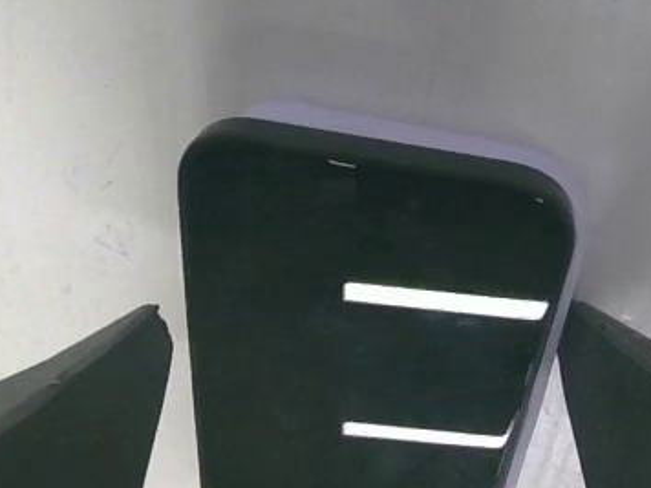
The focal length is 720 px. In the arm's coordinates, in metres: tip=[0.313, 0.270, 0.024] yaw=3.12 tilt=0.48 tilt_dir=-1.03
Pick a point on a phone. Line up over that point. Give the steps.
Phone: pixel (381, 269)
Going straight down, the gripper lands at: (363, 318)
Error right in the image: about 0.006 m
Error up in the image: about 0.016 m
Image right, in the arm's axes = (cos(yaw), sin(yaw)) = (cos(3.12), sin(3.12)) = (-1.000, 0.022)
Image up, in the arm's axes = (-sin(yaw), cos(yaw)) = (-0.022, -1.000)
Move = error right * image right + error up * image up = 0.006 * (-1.000, 0.022) + 0.016 * (-0.022, -1.000) = (-0.006, -0.016) m
Target = tip + move = (0.313, 0.270) + (-0.006, -0.016) = (0.307, 0.254) m
Length of the move = sqrt((-0.006)^2 + (-0.016)^2) = 0.017 m
Already lined up (within 0.02 m)? 0.017 < 0.02, so yes
